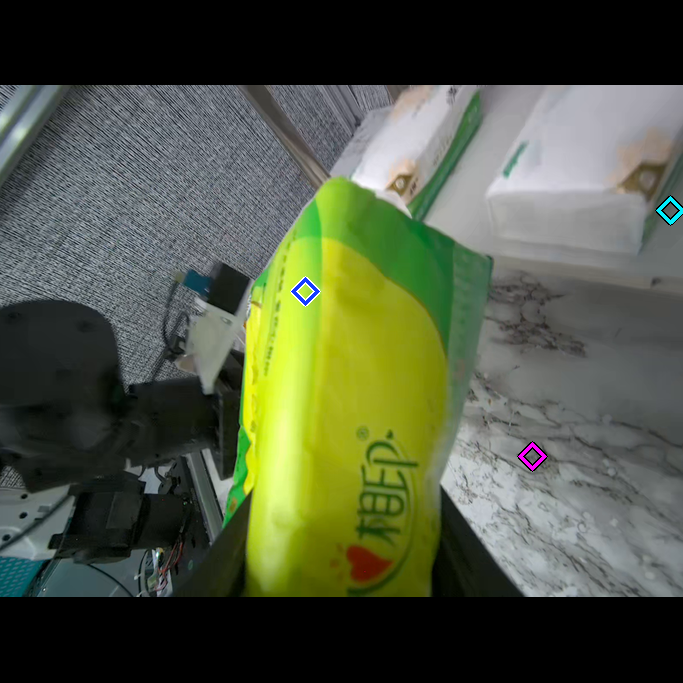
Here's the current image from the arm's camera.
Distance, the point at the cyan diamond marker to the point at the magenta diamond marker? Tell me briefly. approx 7.0 in
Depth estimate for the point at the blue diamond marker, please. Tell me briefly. 2.4 in.
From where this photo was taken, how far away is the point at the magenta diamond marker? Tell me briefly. The camera is 8.9 in from the point at the magenta diamond marker.
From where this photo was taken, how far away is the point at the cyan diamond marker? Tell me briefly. I'd estimate 6.9 in.
